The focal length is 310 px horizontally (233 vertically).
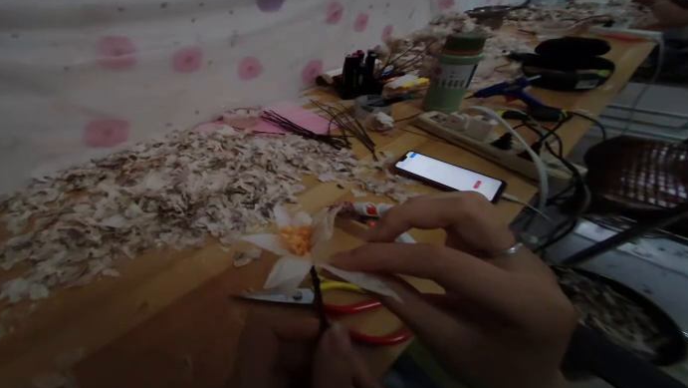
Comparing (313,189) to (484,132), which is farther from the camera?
(484,132)

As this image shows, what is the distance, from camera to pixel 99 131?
19.44 inches

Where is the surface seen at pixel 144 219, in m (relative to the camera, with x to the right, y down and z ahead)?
(-0.288, 0.059, 0.431)

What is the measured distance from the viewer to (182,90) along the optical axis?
1.842 ft

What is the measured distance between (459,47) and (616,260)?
122.0 centimetres

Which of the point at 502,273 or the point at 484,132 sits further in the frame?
the point at 484,132

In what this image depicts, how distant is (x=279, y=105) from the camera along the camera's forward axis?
2.509ft

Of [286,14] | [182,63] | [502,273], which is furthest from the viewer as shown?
[286,14]

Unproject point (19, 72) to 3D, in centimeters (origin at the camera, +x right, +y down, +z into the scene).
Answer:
(-47.7, -22.6, 31.8)

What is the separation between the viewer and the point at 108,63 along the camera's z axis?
0.406 metres

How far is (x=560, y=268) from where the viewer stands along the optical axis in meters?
1.115

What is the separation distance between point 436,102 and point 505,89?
17.0cm

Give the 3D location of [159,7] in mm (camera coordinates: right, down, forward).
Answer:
(-295, -408, 392)

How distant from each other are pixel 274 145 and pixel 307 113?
0.209 metres

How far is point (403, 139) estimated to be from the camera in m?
0.698

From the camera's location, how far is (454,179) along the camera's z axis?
1.973 feet

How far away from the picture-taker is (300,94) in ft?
2.750

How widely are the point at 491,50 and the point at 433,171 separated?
3.051 ft

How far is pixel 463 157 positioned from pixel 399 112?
23.5 cm

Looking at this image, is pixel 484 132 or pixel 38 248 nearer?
pixel 38 248

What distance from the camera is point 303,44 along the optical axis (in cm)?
75.0

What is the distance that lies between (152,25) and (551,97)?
99.4 centimetres

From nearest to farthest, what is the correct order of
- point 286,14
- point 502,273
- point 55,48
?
point 502,273, point 55,48, point 286,14
